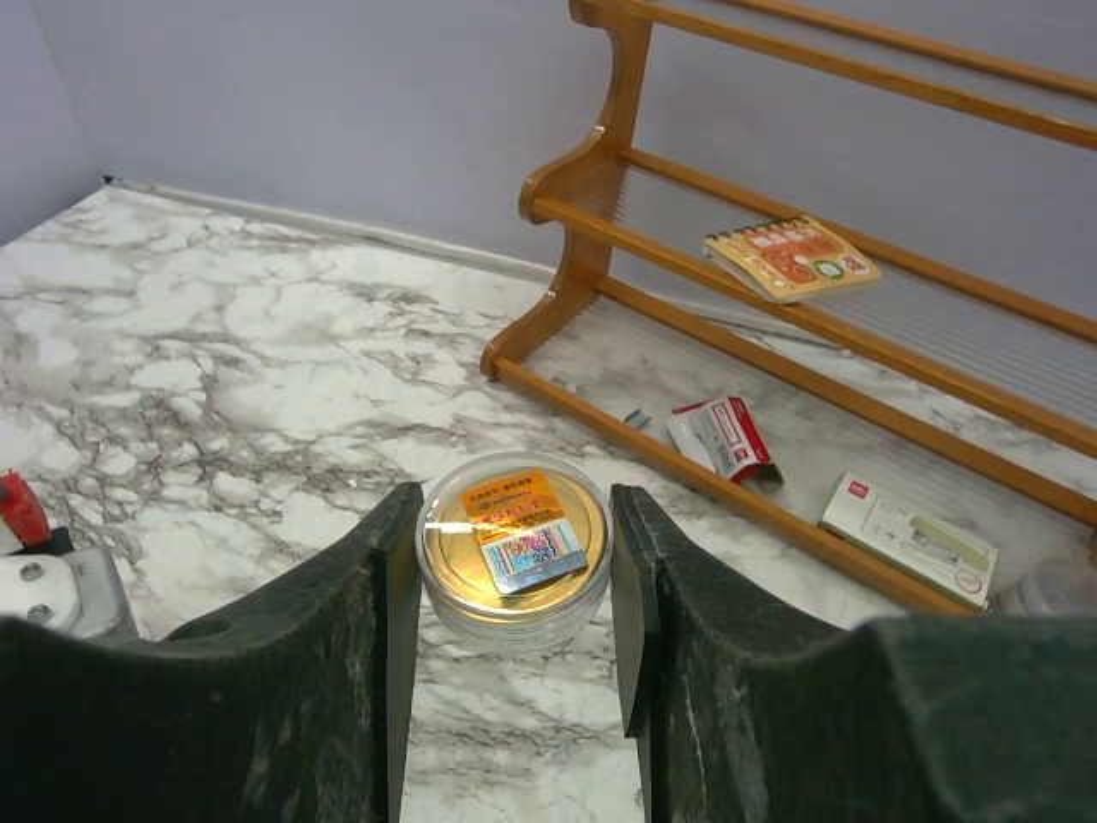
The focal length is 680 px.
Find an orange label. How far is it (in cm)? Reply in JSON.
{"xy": [511, 504], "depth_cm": 13.9}
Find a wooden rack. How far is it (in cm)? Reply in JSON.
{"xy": [576, 192], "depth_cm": 53.2}
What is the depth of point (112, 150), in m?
0.783
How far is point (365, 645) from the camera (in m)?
0.093
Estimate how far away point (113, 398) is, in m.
0.537
